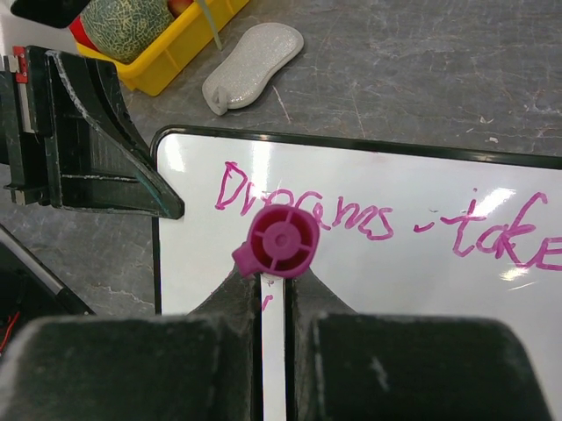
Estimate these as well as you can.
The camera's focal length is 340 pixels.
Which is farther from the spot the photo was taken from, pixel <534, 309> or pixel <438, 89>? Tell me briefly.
It's pixel <438, 89>.
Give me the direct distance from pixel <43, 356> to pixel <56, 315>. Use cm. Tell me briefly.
It's about 38.8cm.
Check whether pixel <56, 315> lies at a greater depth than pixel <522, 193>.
Yep
